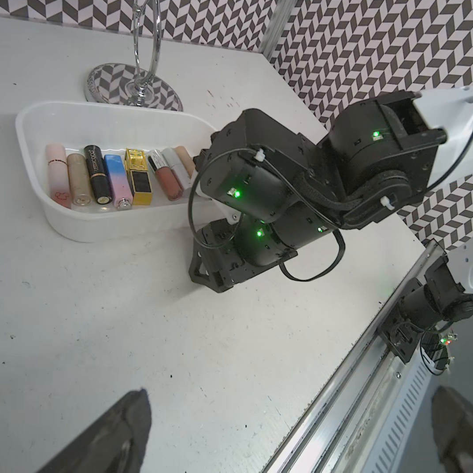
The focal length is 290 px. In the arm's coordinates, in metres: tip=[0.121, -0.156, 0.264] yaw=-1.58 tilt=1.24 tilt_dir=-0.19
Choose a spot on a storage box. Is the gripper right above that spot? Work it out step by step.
Storage box: at (102, 223)
Going straight down, the gripper lands at: (140, 467)
Offset right in the image: about -0.104 m
Offset up in the image: about 0.194 m
Image right, in the arm's axes = (cos(yaw), sin(yaw)) = (cos(-1.58), sin(-1.58)) = (-0.009, -1.000)
Image up, in the arm's axes = (-sin(yaw), cos(yaw)) = (1.000, -0.009)
Move = offset right * image right + offset up * image up = -0.104 * (-0.009, -1.000) + 0.194 * (1.000, -0.009) = (0.195, 0.102) m
New position = tip + move = (0.121, -0.156) + (0.195, 0.102) = (0.316, -0.054) m
Length of the move = sqrt(0.195^2 + 0.102^2) = 0.220 m
Lined up (within 0.02 m)? 0.220 >= 0.02, so no
